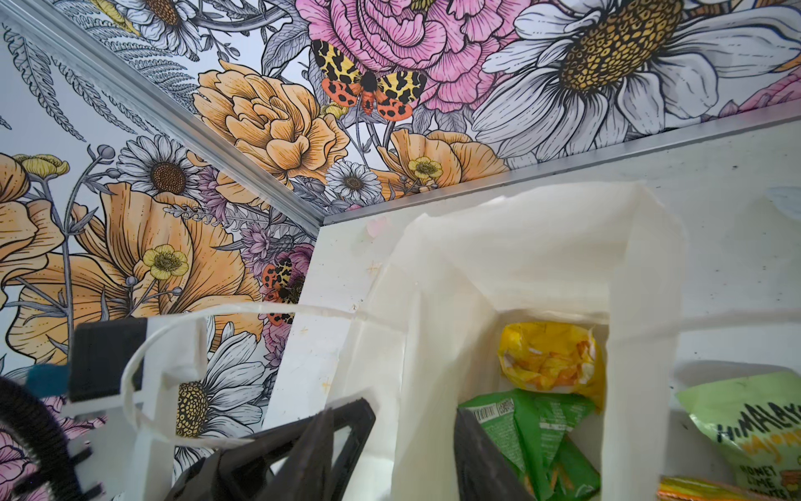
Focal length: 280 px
Pushing it toward the image centre, which direction does the yellow packet near (545, 355) go: right or left?

Left.

If you crop this photo from the bottom edge upward, is the yellow packet near (545, 355) the last of the two to be cut away, compared with the green packet near (538, 433)?

Yes.

Is the green packet near (538, 433) closer to the image's right edge than to its left edge?

Yes.

